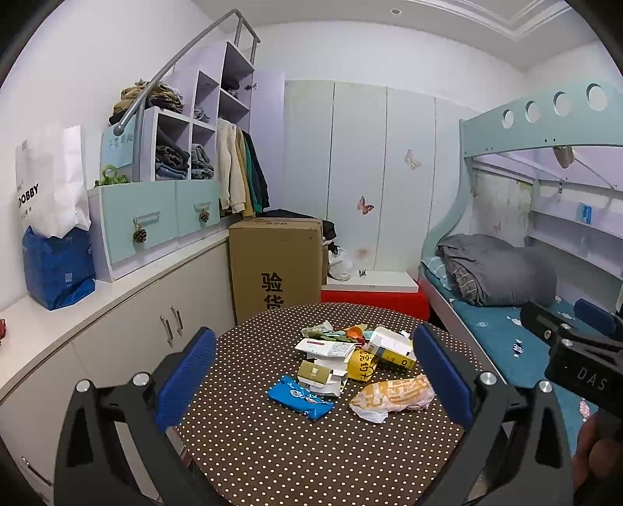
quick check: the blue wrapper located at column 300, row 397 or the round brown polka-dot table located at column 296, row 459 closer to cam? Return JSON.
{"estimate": "round brown polka-dot table"}
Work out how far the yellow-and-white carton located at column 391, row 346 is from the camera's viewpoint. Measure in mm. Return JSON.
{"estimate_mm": 393}
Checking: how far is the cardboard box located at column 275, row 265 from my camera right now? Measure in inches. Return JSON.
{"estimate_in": 45.9}
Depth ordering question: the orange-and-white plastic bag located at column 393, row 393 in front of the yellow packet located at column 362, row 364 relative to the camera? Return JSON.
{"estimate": true}
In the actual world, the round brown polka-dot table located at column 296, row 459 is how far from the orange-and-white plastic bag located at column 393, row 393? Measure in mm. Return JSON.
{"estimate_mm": 173}
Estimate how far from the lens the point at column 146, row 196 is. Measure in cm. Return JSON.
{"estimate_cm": 68.4}
